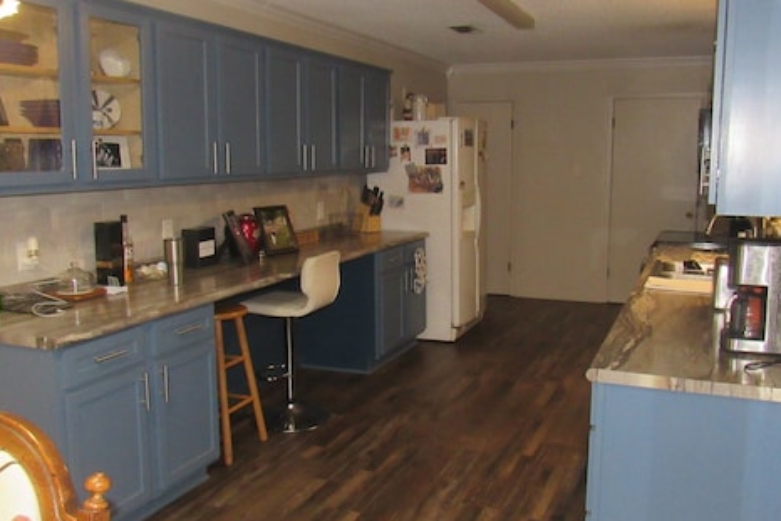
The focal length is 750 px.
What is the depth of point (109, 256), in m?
3.48
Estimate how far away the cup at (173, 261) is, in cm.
376.4
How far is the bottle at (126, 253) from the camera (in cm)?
355.5
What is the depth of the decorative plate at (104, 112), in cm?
323.4
